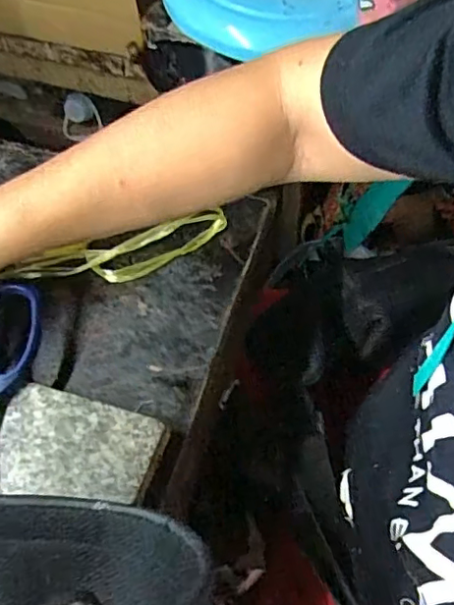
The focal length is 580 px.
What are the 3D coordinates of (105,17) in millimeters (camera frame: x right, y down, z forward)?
(-186, -444, 924)

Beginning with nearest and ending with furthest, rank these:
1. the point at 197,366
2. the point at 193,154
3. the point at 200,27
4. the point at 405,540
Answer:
the point at 405,540, the point at 193,154, the point at 197,366, the point at 200,27

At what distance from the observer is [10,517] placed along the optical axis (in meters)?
0.265

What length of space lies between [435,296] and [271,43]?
374 millimetres

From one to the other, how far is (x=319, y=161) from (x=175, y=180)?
8.9 centimetres

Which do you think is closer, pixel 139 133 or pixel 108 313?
pixel 139 133

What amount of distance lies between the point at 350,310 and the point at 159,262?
17.6 centimetres

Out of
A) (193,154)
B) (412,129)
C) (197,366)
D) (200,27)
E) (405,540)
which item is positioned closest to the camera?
(412,129)

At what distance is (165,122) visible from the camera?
346 mm

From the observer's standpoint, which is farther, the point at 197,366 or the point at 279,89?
the point at 197,366

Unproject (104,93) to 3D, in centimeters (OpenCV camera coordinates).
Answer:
(-21.6, -37.3, 106.5)

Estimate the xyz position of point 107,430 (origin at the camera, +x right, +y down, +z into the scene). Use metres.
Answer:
(-0.069, 0.075, 0.351)

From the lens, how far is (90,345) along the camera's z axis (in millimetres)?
402

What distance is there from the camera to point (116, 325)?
1.328 feet

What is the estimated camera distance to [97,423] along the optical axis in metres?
0.354

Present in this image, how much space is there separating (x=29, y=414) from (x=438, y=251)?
1.195 ft

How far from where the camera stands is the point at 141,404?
0.376 metres

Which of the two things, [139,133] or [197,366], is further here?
[197,366]

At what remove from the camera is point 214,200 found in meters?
0.374

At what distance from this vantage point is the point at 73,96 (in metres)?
1.150

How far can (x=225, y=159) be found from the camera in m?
0.349

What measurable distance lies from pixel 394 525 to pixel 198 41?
0.583m

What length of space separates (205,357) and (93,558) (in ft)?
0.499
